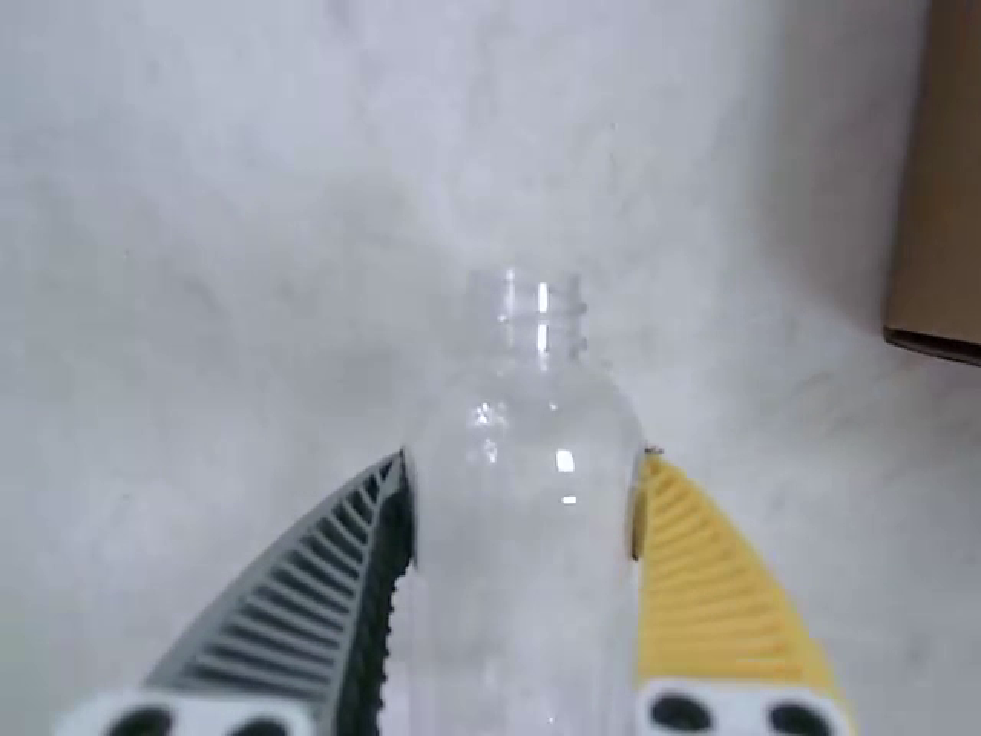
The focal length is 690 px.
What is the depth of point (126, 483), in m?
0.16
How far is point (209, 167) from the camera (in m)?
0.16
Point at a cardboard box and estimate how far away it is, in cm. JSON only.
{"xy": [935, 295], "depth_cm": 14.2}
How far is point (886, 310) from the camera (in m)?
0.16
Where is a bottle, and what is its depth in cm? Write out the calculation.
Pixel: (526, 451)
Endpoints: (416, 502), (630, 502)
Apparent span = 630 − 416 = 214 px
Real span ≈ 3.6 cm
Depth = focal length × real span ÷ apparent span = 690 × 3.6 ÷ 214 = 11.6 cm
